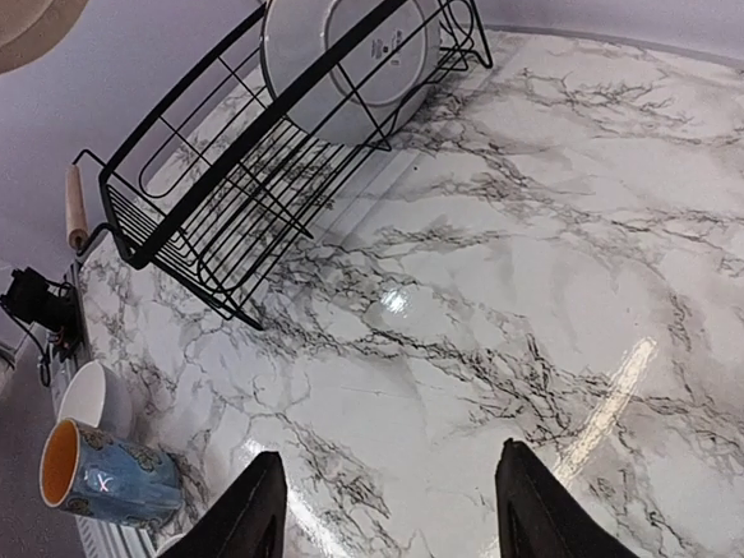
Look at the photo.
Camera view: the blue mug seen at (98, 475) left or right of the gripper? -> left
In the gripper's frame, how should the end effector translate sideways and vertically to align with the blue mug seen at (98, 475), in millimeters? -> left: 225 and down: 190
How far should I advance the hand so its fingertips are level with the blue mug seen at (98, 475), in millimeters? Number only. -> 96
